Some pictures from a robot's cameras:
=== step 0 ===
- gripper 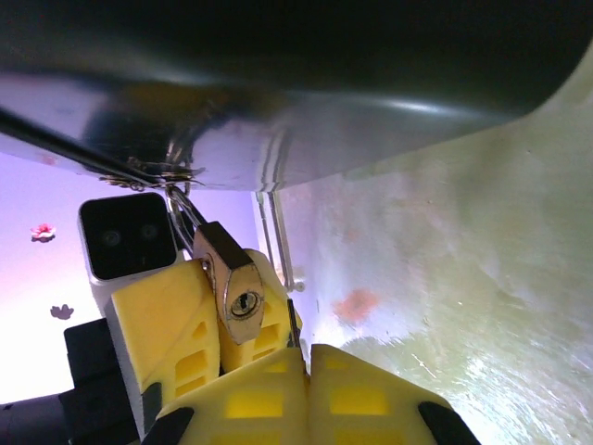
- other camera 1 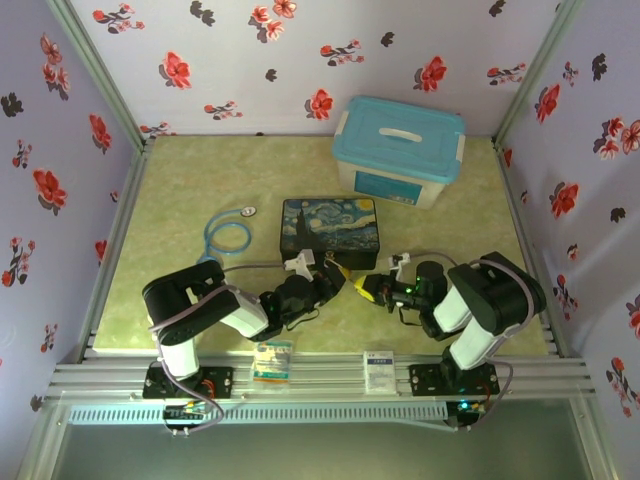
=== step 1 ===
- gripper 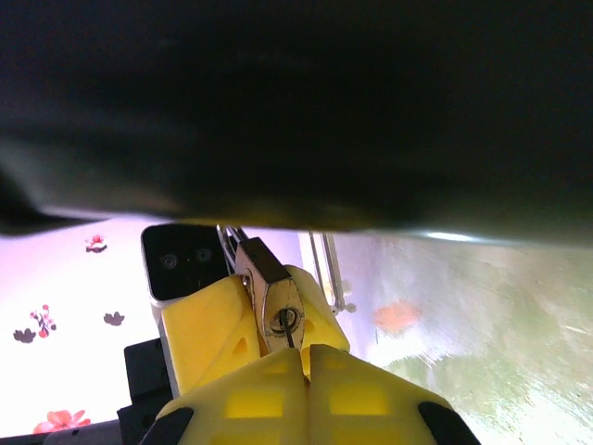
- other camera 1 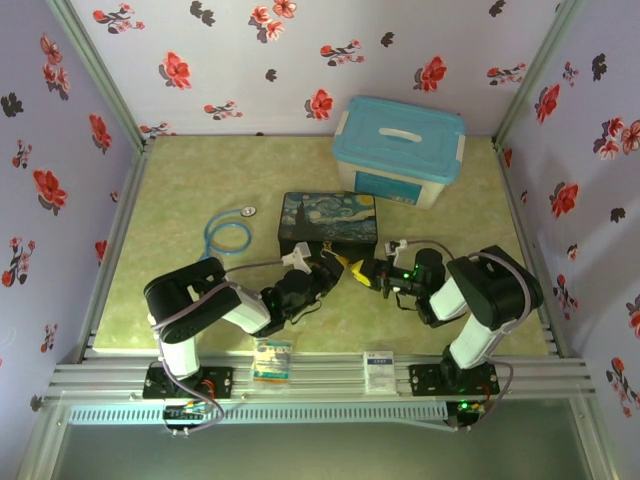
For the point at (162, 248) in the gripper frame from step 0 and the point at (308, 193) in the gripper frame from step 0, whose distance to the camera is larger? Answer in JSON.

{"value": "point at (308, 193) in the gripper frame from step 0"}

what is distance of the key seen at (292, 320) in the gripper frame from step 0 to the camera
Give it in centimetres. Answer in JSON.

{"value_cm": 13.2}

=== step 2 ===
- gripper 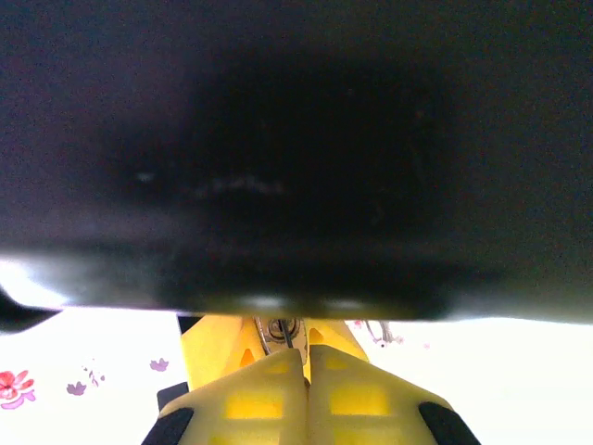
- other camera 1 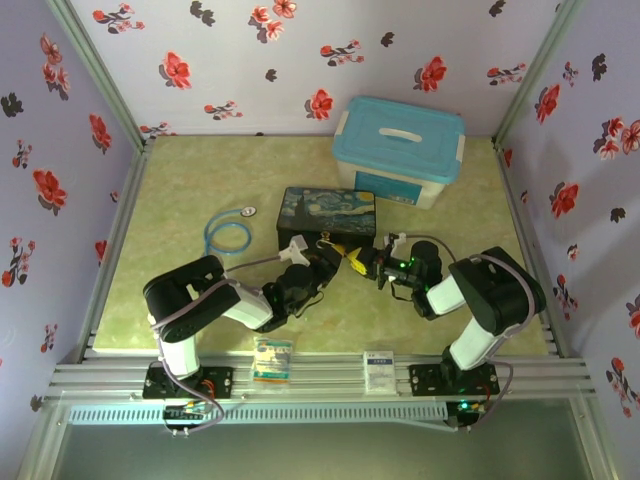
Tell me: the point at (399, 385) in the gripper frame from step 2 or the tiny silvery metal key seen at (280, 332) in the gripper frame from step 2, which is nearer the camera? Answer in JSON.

{"value": "point at (399, 385) in the gripper frame from step 2"}

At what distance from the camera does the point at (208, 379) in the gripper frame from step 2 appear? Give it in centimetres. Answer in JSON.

{"value_cm": 10.6}

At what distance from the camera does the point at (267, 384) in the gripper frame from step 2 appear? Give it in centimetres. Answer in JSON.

{"value_cm": 7.2}

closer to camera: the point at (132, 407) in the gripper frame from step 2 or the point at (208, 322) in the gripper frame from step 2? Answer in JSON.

{"value": "point at (208, 322) in the gripper frame from step 2"}

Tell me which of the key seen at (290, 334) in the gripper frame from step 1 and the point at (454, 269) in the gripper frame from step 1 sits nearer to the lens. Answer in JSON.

{"value": "key seen at (290, 334) in the gripper frame from step 1"}

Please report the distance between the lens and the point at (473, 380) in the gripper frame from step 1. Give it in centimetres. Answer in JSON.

{"value_cm": 16.2}

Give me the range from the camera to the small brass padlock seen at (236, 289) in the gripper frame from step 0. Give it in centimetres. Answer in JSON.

{"value_cm": 10.0}

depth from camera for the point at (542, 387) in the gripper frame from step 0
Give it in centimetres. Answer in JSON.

{"value_cm": 8.7}

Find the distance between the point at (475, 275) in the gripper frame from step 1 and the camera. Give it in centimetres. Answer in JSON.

{"value_cm": 14.8}

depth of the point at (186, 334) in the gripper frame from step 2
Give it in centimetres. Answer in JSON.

{"value_cm": 12.3}

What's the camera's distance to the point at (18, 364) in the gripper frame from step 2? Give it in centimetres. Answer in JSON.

{"value_cm": 74.5}

